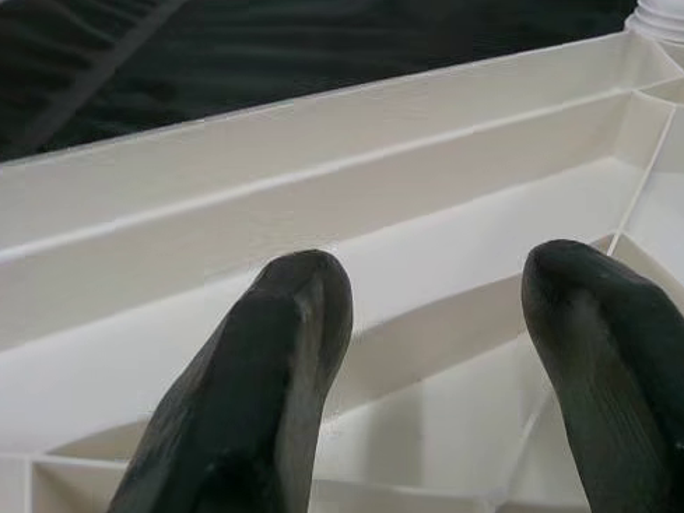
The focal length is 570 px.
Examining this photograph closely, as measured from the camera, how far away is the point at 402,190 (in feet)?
0.677

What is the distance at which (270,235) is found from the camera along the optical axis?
0.193 metres

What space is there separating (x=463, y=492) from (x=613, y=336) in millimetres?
64

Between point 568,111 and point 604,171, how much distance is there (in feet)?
0.102

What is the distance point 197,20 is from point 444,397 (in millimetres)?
384

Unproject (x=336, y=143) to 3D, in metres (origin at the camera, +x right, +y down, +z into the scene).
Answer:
(-0.002, -0.042, 0.209)

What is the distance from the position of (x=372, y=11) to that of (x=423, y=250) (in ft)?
0.987

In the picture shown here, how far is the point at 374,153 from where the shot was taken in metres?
0.204

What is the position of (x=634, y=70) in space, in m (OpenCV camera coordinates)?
(0.141, -0.090, 0.261)

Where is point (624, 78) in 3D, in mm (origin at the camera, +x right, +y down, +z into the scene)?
(136, -85, 260)

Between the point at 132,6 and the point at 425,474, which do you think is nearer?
the point at 425,474

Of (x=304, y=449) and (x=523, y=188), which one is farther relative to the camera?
(x=523, y=188)

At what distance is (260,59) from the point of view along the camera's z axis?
1.221 ft

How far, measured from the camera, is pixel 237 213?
18.8 cm

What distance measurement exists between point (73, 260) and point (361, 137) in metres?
0.105

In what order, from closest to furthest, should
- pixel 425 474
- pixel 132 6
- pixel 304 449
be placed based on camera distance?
1. pixel 304 449
2. pixel 425 474
3. pixel 132 6

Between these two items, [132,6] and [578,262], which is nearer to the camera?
[578,262]

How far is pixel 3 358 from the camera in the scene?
0.565 ft

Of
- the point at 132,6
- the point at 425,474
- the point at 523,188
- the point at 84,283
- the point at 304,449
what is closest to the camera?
the point at 304,449

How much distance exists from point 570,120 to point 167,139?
0.514 ft

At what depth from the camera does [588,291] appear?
7.6cm

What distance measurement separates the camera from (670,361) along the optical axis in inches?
2.40

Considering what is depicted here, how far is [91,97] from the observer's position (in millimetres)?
338
